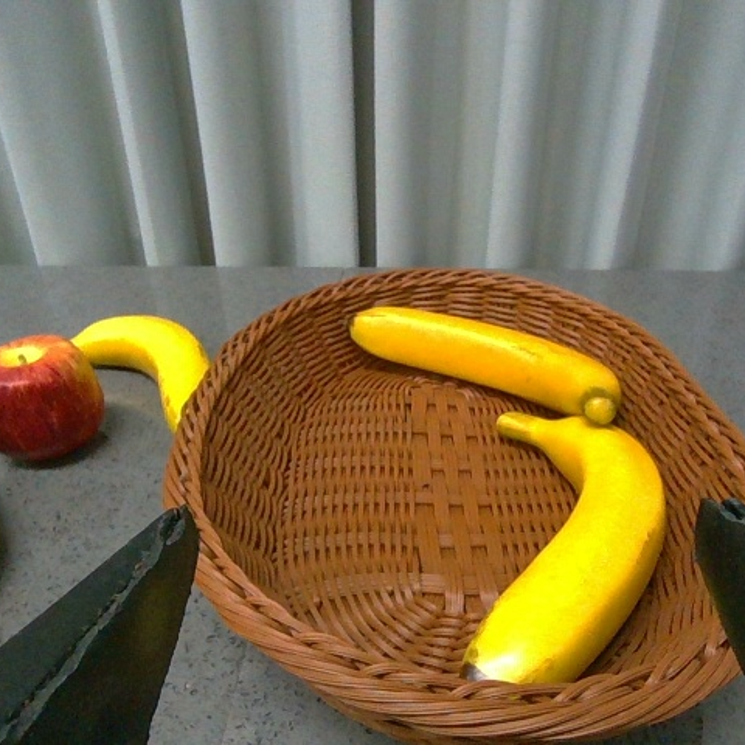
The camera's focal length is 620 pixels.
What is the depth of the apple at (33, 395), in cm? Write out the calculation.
Real span ≈ 7.0 cm
Edge pixels: (15, 341), (54, 457)
Span in pixels = √((54 - 15)² + (457 - 341)²) = 122 px
Depth = focal length · real span / span in pixels = 620 · 7.0 / 122 = 35.6 cm
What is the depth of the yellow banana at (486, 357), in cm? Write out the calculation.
Real span ≈ 3.8 cm
Edge pixels: (479, 384), (496, 326)
Span in pixels = √((496 - 479)² + (384 - 326)²) = 60 px
Depth = focal length · real span / span in pixels = 620 · 3.8 / 60 = 39.3 cm
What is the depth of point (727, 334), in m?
0.505
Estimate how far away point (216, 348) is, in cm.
49.0
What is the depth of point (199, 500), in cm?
23.5
